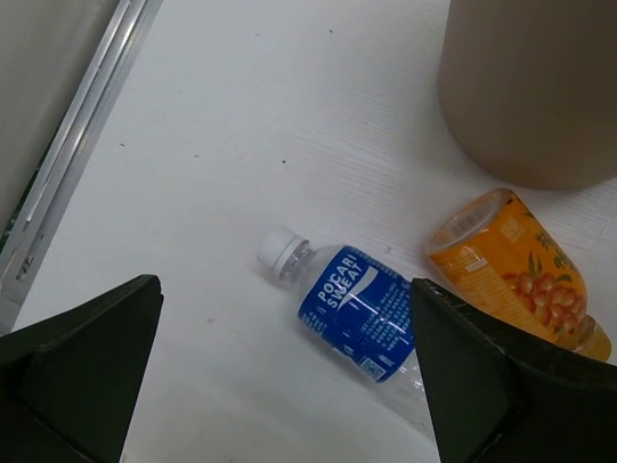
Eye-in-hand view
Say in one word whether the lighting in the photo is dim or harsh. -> Dim
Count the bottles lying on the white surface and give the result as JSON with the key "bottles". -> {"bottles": 2}
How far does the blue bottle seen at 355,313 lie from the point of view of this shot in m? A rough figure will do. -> 0.26
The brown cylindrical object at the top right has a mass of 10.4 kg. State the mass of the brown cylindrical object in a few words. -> 10.4 kg
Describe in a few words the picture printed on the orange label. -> Round orange berries with leaves
